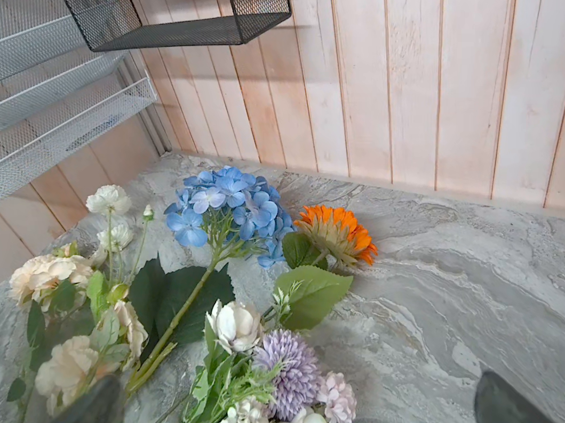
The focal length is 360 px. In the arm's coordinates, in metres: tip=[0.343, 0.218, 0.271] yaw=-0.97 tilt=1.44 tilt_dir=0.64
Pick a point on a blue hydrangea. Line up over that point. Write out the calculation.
Blue hydrangea: pixel (227, 189)
Going straight down, the gripper lands: below the picture
Gap right in the picture ≈ -0.111 m
Gap up in the picture ≈ 0.304 m
Picture right, in the arm's axes = (cos(yaw), sin(yaw)) = (cos(-0.97), sin(-0.97)) = (0.565, -0.825)
Picture up, in the arm's axes = (-sin(yaw), cos(yaw)) = (0.825, 0.565)
Move = gap right × picture right + gap up × picture up = -0.111 × (0.565, -0.825) + 0.304 × (0.825, 0.565) = (0.188, 0.263) m
Goal = tip + move = (0.343, 0.218) + (0.188, 0.263) = (0.531, 0.481) m
Distance to move = √(0.188² + 0.263²) = 0.323 m
Lined up to begin with (within 0.02 m)? 0.323 ≥ 0.02, so no
